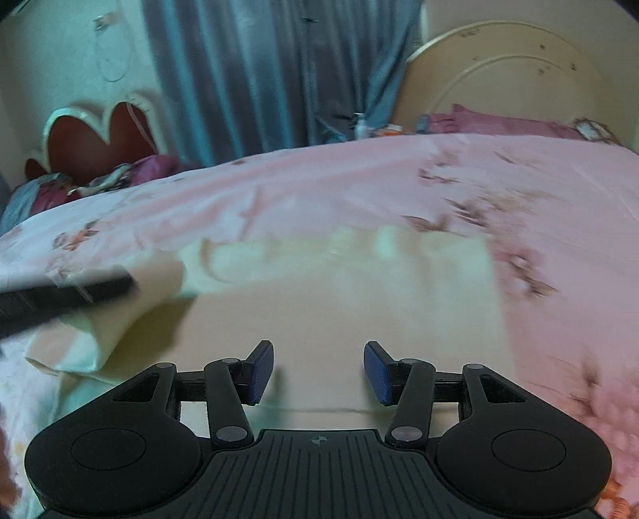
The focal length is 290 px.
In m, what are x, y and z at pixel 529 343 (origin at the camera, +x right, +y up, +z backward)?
(0.157, -0.050, -0.175)

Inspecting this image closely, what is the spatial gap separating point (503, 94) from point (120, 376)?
5.985ft

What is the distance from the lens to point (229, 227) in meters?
0.326

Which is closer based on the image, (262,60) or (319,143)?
(262,60)

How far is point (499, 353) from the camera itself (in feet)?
0.568

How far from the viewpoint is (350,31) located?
1.023 meters

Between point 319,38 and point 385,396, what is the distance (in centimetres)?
147.2

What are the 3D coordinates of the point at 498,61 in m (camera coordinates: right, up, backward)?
(0.934, 1.103, -1.016)

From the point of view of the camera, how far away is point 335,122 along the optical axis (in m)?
1.320

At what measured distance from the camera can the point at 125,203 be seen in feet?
1.400

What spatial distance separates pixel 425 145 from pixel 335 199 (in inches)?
7.43

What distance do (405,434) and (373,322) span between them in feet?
0.502

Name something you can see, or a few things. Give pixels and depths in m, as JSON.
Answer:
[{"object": "magenta pillow", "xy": [499, 121], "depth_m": 1.161}, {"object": "curved cream headboard", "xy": [499, 72], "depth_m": 1.056}, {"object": "blue-grey curtain", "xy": [260, 72], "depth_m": 1.154}, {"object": "pink floral bedsheet", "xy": [399, 179], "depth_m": 0.352}]

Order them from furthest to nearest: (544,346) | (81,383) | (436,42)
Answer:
(436,42)
(81,383)
(544,346)

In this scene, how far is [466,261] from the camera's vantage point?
0.776 feet

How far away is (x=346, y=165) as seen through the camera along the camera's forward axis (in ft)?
1.262

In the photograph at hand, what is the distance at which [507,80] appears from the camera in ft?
3.531

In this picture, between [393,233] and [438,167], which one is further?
[438,167]
